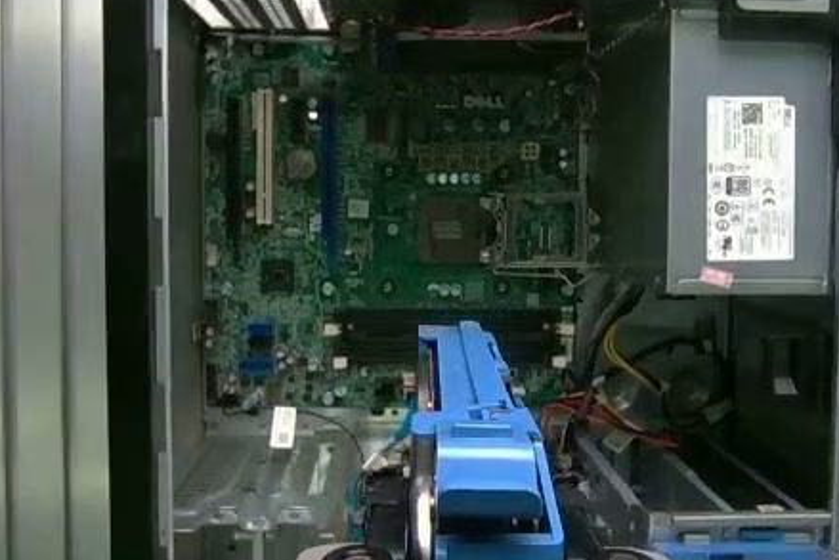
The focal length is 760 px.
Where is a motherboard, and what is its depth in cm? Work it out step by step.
Location: (387, 195)
Opposite edges: (204, 222), (592, 230)
Span in the image = √((592 - 204)² + (230 - 222)²) = 388 px
Real span ≈ 24.7 cm
Distance from the camera = focal length · real span / span in the image = 760 · 24.7 / 388 = 48.4 cm
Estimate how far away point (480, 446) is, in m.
0.130
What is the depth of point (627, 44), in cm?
41.7
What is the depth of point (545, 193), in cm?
48.5
